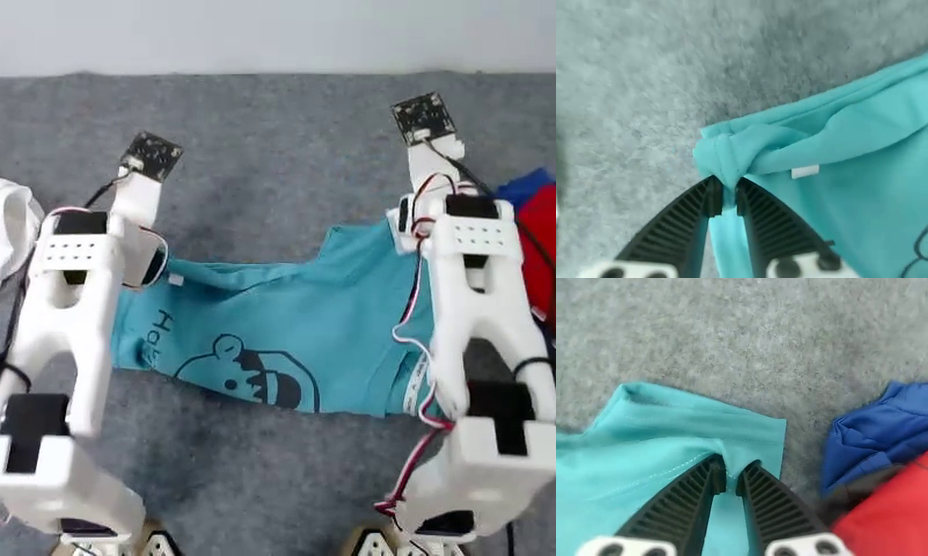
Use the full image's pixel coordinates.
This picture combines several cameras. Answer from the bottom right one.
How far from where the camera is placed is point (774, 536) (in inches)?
3.24

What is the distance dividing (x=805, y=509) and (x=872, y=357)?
0.160 meters

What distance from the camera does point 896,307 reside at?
21.4 cm

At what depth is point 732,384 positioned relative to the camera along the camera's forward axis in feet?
0.615

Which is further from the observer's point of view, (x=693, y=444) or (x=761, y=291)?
(x=761, y=291)

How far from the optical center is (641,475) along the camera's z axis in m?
0.151

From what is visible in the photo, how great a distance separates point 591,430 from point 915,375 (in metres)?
0.240

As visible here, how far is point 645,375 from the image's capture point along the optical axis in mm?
178

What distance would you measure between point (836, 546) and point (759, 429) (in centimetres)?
10.4

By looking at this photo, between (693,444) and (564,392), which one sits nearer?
(693,444)

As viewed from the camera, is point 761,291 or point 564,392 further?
point 761,291

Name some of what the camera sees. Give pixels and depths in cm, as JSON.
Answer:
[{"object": "blue shirt", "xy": [869, 439], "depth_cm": 18.2}]

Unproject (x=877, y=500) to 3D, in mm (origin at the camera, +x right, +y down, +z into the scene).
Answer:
(72, 46, 145)

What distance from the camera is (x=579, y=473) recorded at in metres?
0.148

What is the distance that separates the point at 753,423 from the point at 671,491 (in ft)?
0.274

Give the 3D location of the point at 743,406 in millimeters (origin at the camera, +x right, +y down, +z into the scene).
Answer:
(-3, -8, 188)

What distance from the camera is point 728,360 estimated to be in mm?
188

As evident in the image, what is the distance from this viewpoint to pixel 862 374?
20.5cm
